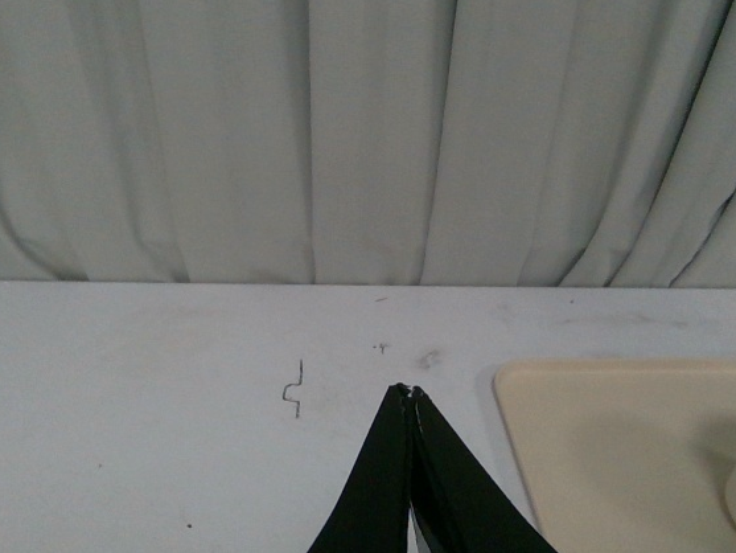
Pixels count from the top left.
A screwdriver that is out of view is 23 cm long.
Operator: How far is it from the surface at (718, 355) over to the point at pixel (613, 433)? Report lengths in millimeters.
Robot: Approx. 180 millimetres
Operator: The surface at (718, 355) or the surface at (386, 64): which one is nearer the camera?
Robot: The surface at (386, 64)
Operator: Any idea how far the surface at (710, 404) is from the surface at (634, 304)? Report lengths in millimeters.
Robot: Approx. 152 millimetres
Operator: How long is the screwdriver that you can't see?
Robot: The screwdriver is 23 cm long.
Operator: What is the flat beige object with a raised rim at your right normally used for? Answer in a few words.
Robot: Holding or carrying things
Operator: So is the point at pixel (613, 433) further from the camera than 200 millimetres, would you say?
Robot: Yes
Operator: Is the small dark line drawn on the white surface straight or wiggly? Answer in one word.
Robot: Wiggly
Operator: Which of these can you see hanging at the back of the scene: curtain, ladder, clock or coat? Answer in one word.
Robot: Curtain
